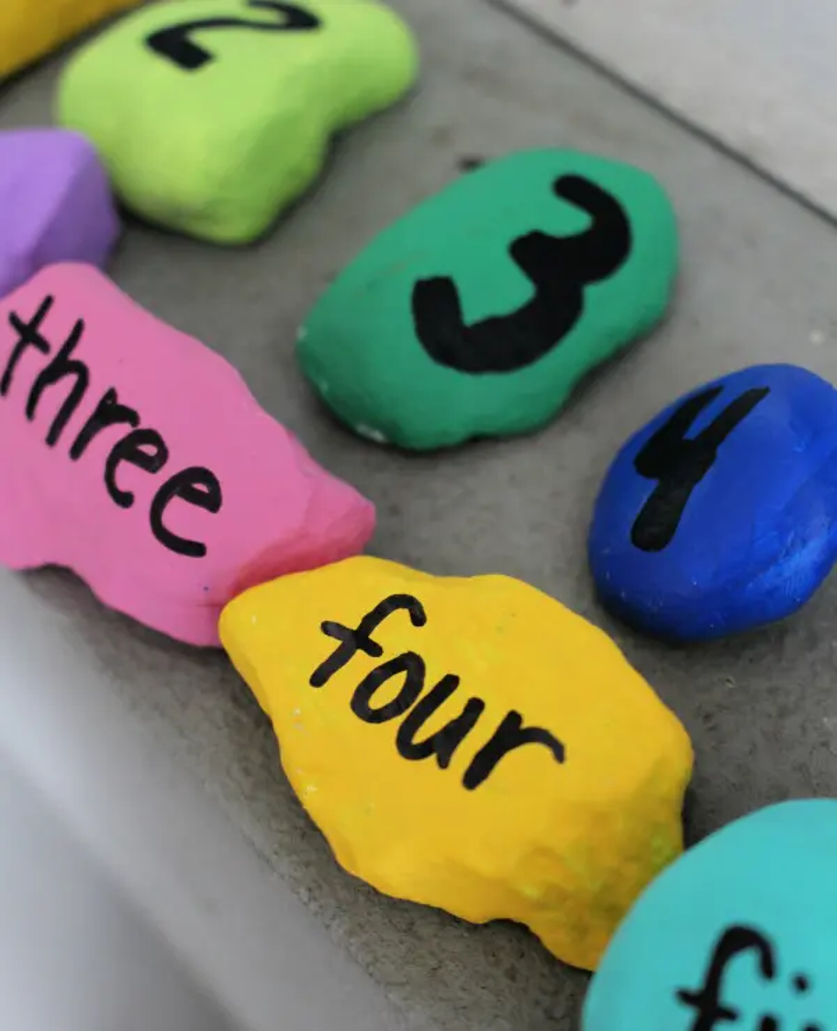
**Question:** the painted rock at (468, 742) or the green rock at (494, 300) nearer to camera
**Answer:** It looks like the painted rock is nearer.

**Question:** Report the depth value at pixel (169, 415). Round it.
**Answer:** Pixel (169, 415) sits about 20 centimetres away.

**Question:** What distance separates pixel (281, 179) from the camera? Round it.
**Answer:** Roughly 23 centimetres.

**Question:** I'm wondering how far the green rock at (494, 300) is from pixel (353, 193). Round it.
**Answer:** I'd say 4 centimetres.

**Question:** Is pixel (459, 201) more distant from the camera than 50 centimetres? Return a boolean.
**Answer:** False

